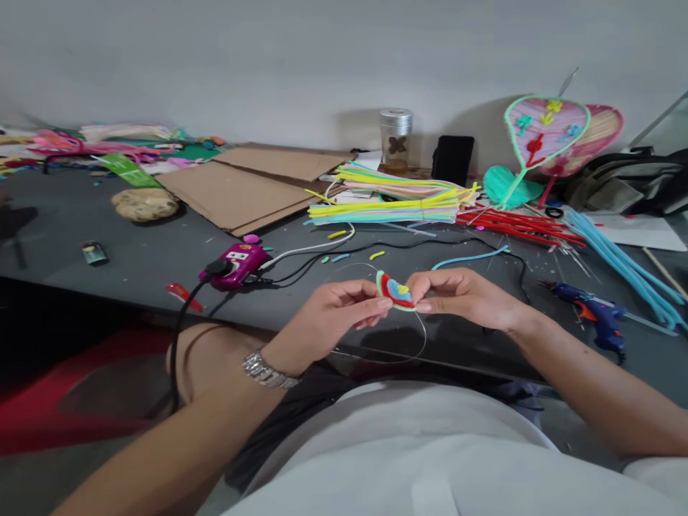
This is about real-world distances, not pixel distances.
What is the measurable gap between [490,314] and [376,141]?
2.103 feet

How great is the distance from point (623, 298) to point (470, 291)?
1.138ft

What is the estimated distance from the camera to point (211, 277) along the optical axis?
41.1 centimetres

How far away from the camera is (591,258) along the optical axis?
0.346 m

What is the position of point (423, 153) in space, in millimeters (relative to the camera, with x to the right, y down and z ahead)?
(206, -359, 574)

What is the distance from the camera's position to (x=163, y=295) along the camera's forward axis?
1.485ft

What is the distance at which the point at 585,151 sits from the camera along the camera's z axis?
0.367 m

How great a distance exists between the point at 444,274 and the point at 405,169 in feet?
1.551

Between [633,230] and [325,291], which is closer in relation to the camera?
[325,291]

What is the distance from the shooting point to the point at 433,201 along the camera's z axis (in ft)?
1.425

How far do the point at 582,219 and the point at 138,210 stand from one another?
0.898 meters

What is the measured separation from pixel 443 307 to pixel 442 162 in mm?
473

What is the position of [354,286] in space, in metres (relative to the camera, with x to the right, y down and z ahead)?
(0.013, 0.041, 0.257)

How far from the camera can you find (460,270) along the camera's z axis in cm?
22.3

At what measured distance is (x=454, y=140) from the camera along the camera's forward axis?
0.469 metres

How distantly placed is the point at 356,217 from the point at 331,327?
12.56 inches

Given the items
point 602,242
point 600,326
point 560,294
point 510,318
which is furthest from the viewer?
point 602,242

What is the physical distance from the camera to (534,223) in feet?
1.365

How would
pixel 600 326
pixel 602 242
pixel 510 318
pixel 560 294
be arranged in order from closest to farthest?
pixel 510 318
pixel 600 326
pixel 560 294
pixel 602 242

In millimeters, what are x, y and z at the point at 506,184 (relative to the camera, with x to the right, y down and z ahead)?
(372, -225, 470)

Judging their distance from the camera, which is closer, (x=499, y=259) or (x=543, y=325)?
(x=543, y=325)

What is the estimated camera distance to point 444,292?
0.255m
